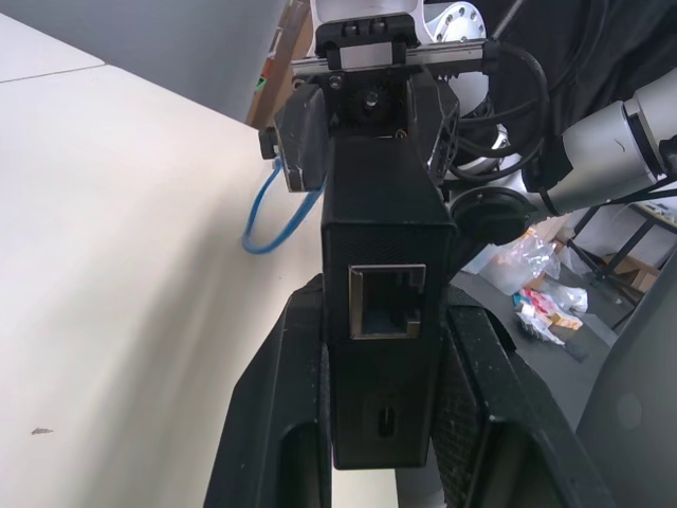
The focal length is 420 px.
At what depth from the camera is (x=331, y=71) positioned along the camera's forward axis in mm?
169

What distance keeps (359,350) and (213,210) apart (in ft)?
1.043

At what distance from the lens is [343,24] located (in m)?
0.169

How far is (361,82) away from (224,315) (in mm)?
168

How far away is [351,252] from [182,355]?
0.190m

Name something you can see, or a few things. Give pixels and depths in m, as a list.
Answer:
- box (388, 307): 0.071 m

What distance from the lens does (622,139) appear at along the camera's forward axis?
0.284 meters

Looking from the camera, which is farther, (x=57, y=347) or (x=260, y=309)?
(x=260, y=309)

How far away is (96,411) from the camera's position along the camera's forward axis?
0.589 feet

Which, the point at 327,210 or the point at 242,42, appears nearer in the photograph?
the point at 327,210

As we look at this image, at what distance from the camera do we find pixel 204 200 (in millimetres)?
373

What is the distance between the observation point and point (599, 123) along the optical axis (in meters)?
0.299

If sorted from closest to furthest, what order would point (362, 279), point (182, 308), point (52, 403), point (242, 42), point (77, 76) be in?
point (362, 279), point (52, 403), point (182, 308), point (77, 76), point (242, 42)

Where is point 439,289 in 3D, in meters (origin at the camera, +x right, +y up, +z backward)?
(0.017, -0.006, -0.070)

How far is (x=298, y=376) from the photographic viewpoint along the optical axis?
6.4cm

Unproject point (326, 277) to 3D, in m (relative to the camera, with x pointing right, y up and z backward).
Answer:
(-0.002, -0.004, -0.070)

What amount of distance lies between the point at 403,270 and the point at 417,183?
22 mm

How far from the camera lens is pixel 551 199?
1.087 ft
